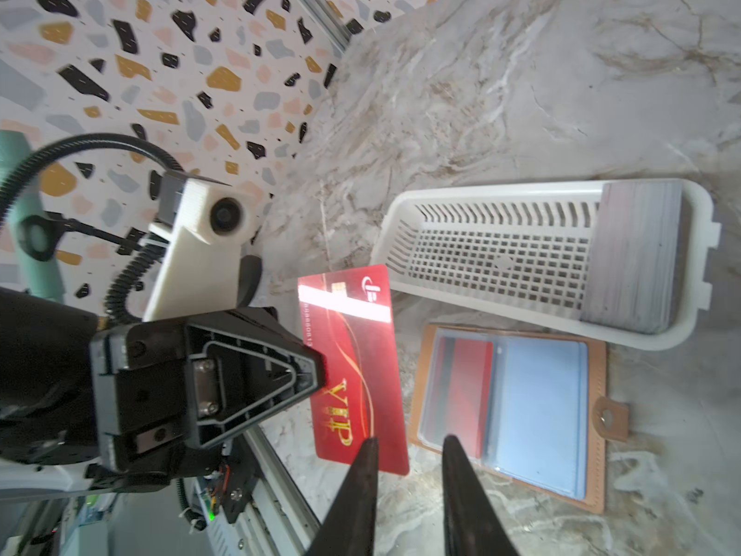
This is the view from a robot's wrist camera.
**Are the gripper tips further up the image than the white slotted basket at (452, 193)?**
No

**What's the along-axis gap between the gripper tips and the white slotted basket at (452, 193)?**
About 25.4 centimetres

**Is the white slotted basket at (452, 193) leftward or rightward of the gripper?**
Right

